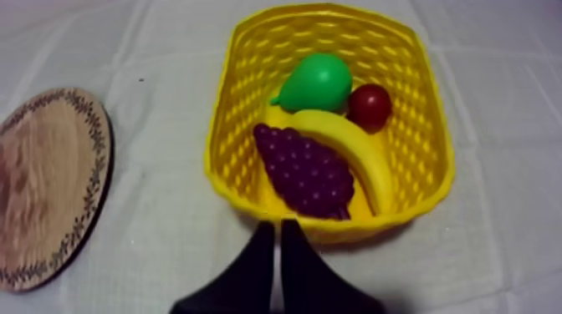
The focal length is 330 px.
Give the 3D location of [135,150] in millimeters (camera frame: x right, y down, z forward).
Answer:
(-179, -9, 345)

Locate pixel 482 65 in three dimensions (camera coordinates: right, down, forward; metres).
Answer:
(0.276, -0.133, 0.393)

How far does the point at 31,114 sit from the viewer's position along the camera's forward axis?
38.1 centimetres

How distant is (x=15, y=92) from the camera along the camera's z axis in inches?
16.32

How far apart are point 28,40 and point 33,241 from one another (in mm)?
465

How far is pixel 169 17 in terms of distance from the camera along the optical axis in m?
0.459

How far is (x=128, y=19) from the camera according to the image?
0.469 meters

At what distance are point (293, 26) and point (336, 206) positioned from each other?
0.182 metres

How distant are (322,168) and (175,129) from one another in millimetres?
182

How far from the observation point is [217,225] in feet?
0.991

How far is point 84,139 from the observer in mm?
347

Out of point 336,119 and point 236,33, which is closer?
point 236,33

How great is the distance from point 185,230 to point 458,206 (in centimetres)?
27.6

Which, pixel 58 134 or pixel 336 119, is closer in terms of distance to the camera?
pixel 336 119

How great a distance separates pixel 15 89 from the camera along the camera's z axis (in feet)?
1.372

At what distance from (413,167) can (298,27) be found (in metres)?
0.177

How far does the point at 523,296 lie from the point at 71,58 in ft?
2.321

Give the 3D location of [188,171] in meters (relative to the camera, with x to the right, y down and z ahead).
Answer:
(-0.107, 0.014, 0.330)

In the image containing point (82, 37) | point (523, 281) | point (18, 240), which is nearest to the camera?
point (523, 281)

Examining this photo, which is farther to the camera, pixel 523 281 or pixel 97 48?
pixel 97 48

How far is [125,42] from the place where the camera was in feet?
1.440

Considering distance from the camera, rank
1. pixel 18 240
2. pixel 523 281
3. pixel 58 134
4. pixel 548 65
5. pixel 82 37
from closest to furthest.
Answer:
pixel 523 281 < pixel 18 240 < pixel 58 134 < pixel 548 65 < pixel 82 37

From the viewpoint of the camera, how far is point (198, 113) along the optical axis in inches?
14.36
